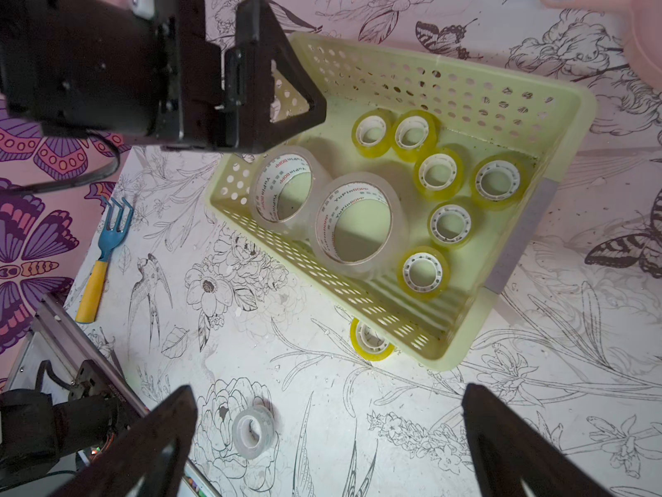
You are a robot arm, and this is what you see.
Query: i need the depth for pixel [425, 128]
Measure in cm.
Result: 29.9 cm
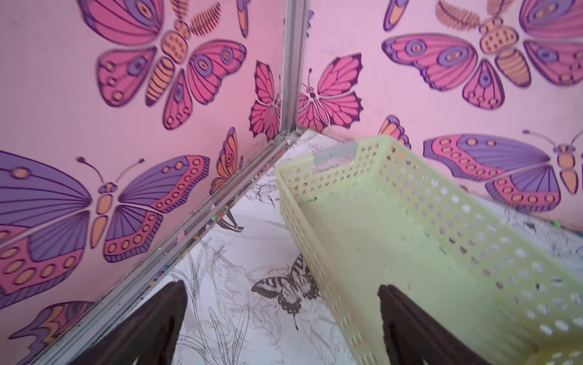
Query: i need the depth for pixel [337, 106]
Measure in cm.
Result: 46.5 cm
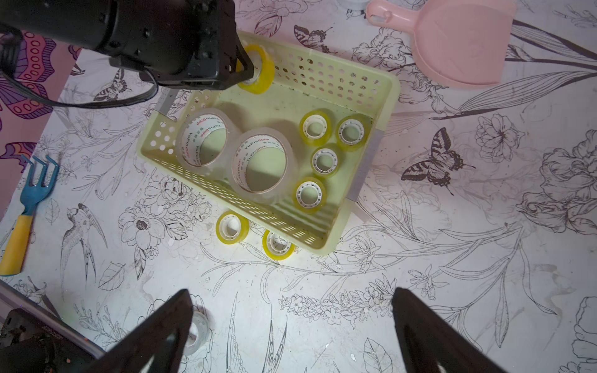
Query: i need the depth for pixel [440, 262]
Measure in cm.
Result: 26.8 cm
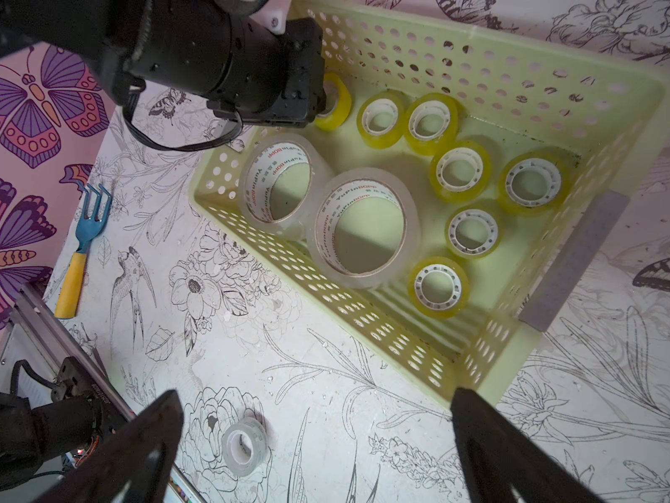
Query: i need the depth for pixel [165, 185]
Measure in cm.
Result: 40.5 cm
